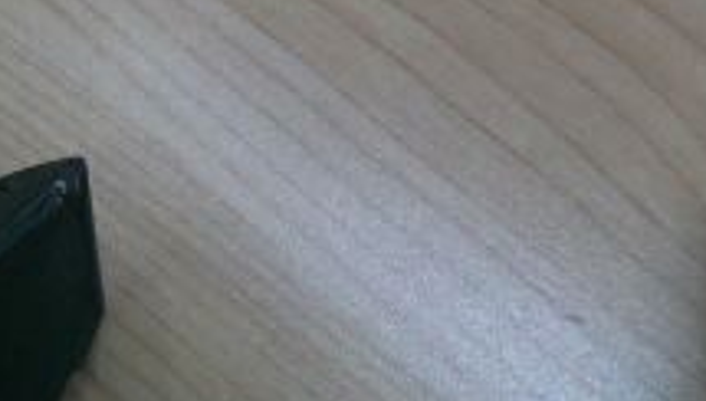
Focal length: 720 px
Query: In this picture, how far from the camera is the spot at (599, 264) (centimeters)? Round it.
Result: It's about 10 centimeters away.
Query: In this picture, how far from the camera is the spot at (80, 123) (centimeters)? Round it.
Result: Estimated at 11 centimeters.
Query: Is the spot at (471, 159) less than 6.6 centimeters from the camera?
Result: No
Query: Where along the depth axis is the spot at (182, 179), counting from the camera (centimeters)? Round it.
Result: The spot at (182, 179) sits about 11 centimeters away.
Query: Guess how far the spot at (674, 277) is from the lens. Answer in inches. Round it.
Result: Maybe 4 inches.
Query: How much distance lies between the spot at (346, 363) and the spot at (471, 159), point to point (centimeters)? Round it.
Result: Roughly 4 centimeters in a straight line.
